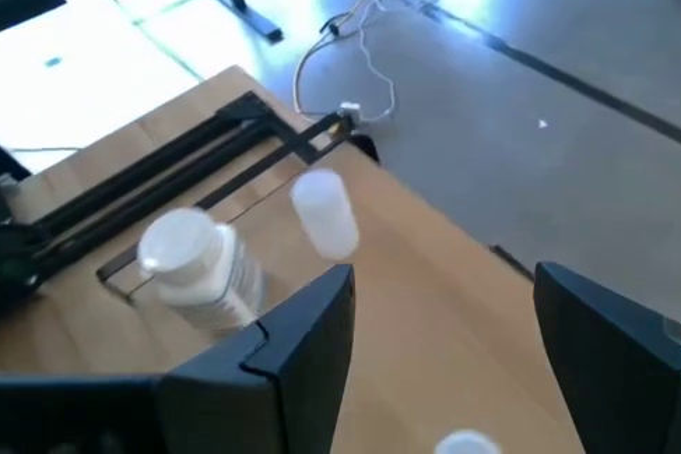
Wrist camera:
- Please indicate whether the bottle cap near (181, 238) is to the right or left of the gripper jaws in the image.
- Left.
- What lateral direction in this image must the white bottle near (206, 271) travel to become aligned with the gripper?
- Right.
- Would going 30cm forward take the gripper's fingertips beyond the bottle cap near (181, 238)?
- Yes.
